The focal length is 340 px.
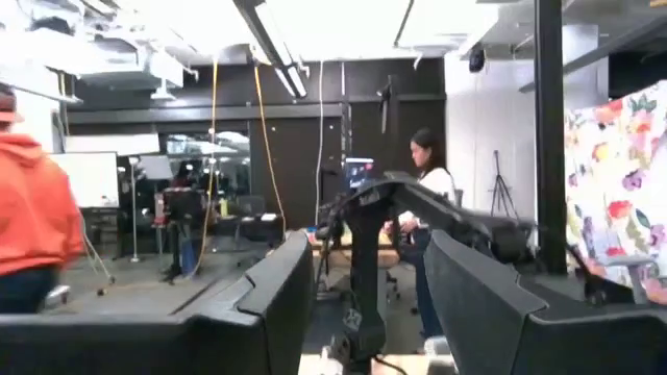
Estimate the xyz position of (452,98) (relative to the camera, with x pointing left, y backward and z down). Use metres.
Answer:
(-1.805, -5.228, -1.441)

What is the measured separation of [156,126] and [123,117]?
21.08 inches

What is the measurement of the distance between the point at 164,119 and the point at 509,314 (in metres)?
5.899

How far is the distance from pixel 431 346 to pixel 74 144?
20.649 ft

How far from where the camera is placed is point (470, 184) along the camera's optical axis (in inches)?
204.25

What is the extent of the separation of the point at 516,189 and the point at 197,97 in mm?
5106

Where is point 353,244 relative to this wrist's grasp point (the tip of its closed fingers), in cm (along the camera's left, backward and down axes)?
(-2.1, -50.3, 7.7)

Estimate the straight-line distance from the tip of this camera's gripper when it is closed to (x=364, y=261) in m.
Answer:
0.517

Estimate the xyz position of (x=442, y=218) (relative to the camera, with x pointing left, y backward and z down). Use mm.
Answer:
(-144, -460, 37)

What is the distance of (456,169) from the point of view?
5.212 metres

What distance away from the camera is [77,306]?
11.791ft

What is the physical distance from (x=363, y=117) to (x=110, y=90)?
12.890 feet

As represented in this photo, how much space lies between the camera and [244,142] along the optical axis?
5.129 meters

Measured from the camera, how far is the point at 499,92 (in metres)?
5.150

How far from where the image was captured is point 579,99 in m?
4.493

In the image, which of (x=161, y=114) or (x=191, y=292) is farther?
(x=161, y=114)

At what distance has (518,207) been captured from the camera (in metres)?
5.123

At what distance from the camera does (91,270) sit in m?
4.845

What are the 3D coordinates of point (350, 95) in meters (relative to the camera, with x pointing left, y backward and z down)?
(-0.217, -5.232, -1.486)

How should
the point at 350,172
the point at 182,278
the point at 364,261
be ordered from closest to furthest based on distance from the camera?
1. the point at 364,261
2. the point at 350,172
3. the point at 182,278

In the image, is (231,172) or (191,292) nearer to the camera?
(191,292)

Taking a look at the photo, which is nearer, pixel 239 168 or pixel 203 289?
pixel 203 289

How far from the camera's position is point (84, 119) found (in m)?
5.149

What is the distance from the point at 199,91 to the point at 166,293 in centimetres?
303.0

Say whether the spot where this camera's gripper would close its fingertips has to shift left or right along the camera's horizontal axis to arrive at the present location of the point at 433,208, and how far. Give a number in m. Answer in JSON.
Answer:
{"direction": "right", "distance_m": 0.127}

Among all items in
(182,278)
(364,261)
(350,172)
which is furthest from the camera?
(182,278)

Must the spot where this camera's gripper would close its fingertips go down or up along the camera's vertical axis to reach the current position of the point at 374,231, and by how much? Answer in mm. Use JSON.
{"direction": "down", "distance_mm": 54}
